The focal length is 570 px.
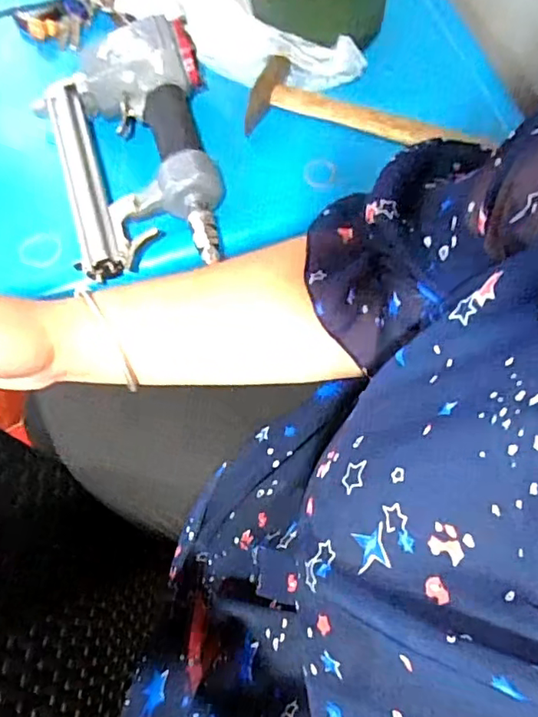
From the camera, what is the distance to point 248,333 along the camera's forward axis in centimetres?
36.4

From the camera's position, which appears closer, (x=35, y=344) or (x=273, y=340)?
(x=35, y=344)

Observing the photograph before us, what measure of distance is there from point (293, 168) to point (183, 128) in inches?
4.48

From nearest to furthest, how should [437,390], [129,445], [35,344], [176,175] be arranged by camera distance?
[437,390]
[35,344]
[129,445]
[176,175]

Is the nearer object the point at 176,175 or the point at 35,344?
the point at 35,344

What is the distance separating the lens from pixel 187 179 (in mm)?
517

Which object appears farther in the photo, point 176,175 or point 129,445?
point 176,175

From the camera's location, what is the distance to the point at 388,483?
8.90 inches

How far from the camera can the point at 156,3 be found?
2.261 feet

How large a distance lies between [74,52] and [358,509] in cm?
63.1

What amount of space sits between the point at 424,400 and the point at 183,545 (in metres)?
0.27

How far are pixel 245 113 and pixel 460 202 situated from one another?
392mm

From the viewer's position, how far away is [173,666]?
470 millimetres

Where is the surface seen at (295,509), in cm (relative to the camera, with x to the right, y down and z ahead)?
(1.8, 10.7, 38.3)

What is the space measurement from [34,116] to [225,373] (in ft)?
1.40

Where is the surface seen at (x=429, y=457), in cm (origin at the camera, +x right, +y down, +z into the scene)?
(6.1, 3.9, 21.5)

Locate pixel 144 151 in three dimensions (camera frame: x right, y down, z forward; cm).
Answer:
(-12.8, -20.7, 61.2)

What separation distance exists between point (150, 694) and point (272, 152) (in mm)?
524

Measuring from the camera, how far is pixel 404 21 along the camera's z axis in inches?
25.26

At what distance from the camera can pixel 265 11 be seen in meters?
0.62

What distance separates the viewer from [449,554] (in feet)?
0.66

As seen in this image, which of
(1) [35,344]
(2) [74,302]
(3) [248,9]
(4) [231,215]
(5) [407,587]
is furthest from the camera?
(3) [248,9]

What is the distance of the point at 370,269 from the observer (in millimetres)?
335
